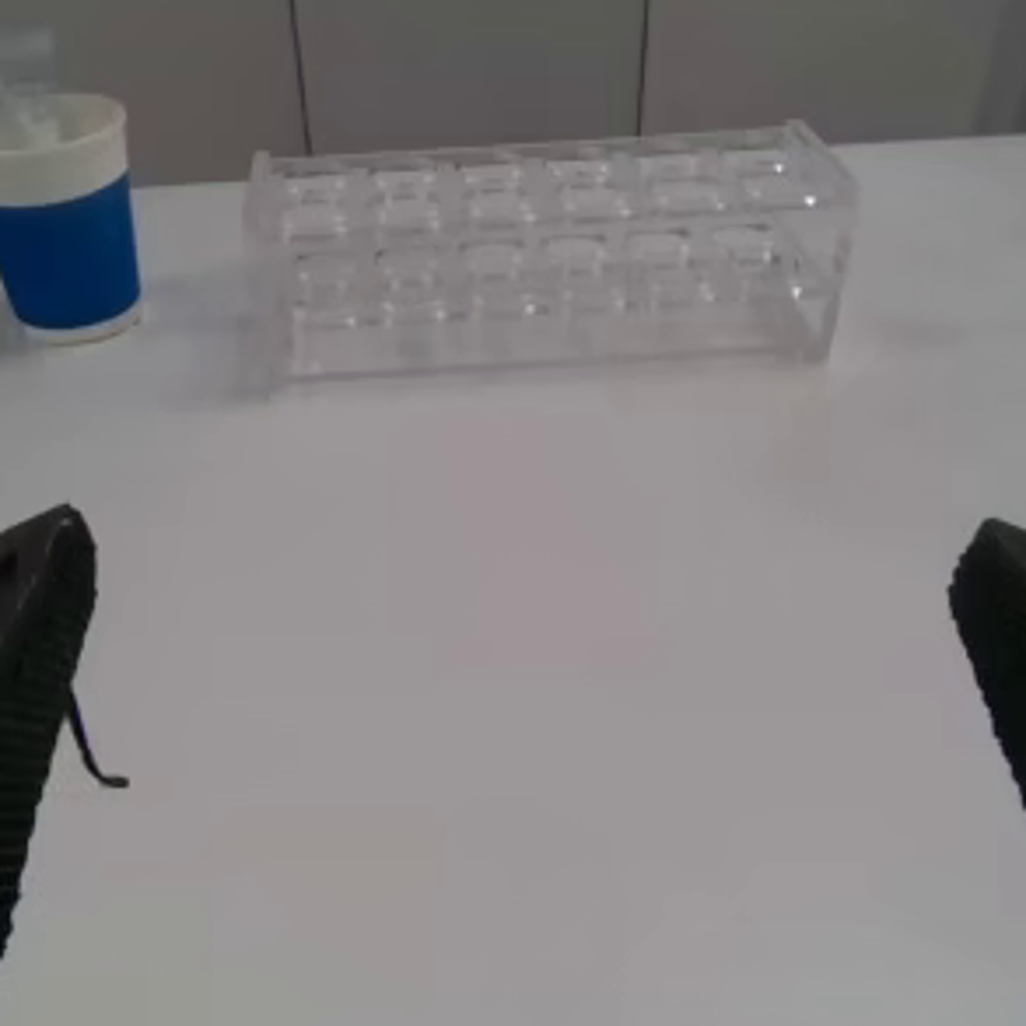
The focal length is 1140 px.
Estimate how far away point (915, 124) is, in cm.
112.6
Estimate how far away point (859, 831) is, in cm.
29.4
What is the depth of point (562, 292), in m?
0.460
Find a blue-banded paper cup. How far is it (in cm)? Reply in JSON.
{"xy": [54, 208], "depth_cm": 47.2}
